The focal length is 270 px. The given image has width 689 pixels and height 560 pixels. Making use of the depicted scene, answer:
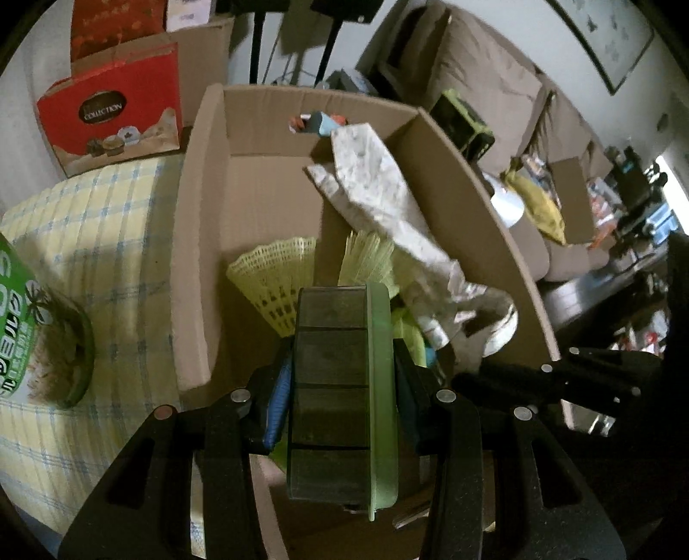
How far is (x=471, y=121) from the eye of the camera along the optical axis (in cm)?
39.8

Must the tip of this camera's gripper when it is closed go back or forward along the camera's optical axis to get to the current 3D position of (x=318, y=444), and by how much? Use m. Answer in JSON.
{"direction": "back", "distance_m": 0.045}

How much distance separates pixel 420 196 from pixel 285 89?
181mm

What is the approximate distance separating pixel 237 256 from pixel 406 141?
0.230 m

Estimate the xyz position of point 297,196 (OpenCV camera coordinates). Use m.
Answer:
(-0.045, -0.082, 0.257)

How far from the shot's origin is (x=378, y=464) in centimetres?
8.0

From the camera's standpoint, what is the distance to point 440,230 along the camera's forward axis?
25.7 cm

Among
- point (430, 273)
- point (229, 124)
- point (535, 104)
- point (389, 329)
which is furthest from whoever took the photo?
point (535, 104)

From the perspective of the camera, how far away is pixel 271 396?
0.259ft

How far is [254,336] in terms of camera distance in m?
0.186

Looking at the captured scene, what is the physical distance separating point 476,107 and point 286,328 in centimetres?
86.9

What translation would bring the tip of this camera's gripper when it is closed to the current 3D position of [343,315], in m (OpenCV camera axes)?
(0.001, -0.018, -0.013)

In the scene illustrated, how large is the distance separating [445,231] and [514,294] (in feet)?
0.317

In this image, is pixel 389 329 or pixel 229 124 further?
pixel 229 124

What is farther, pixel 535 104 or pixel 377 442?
pixel 535 104

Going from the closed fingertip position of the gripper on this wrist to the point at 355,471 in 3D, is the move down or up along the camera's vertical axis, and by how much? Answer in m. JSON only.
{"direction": "down", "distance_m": 0.037}

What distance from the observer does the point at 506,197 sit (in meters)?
0.570

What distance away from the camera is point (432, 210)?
26.3cm

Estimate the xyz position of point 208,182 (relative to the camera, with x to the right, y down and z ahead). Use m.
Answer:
(-0.085, -0.061, 0.147)

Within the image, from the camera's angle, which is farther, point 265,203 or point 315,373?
point 265,203

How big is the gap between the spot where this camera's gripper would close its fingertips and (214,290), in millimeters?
82

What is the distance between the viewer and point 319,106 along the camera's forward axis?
22.7cm

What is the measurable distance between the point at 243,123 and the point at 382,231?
17.6 centimetres

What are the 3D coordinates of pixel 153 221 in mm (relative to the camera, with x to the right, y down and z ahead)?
(-176, -52, 199)

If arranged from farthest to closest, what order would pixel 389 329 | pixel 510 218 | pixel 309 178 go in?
pixel 510 218
pixel 309 178
pixel 389 329

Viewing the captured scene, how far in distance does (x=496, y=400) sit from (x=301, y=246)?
14.9 centimetres

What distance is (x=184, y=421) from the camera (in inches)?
2.63
